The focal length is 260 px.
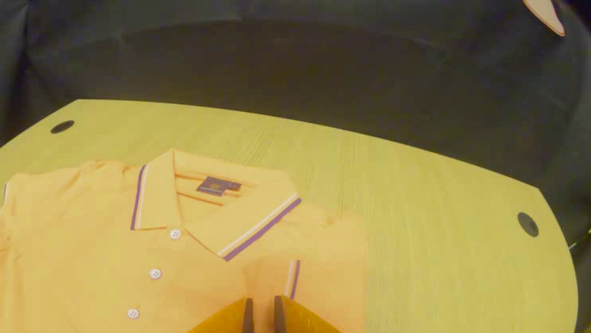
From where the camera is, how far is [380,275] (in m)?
0.181

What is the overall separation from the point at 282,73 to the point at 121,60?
33.5 centimetres

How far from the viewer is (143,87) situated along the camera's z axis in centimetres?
41.4

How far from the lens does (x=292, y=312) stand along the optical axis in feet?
0.383

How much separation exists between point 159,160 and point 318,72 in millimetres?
266

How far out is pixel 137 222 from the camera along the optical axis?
0.594 ft

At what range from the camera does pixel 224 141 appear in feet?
1.053

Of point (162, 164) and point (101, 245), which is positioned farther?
point (162, 164)

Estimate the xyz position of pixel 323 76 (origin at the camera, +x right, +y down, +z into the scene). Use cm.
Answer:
(4.6, -15.6, 36.5)

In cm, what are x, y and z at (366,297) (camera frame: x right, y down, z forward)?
(5.8, 11.0, 16.3)

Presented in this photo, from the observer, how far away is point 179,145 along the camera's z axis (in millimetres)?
303

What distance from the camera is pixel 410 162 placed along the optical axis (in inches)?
13.23

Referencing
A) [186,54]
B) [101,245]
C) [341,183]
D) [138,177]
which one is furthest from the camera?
[186,54]

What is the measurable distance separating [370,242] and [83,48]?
2.273ft

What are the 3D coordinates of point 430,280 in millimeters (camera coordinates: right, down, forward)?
(123, 107, 177)

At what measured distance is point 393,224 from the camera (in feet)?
0.760

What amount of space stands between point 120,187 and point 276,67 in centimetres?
29.2

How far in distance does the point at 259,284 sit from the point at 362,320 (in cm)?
8.3

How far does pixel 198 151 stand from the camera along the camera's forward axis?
297 millimetres

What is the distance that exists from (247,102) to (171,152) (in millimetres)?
187

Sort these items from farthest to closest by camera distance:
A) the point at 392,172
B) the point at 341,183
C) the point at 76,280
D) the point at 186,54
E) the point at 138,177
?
the point at 186,54 > the point at 392,172 > the point at 341,183 > the point at 138,177 > the point at 76,280

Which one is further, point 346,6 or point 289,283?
point 346,6

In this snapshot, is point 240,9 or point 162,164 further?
point 240,9
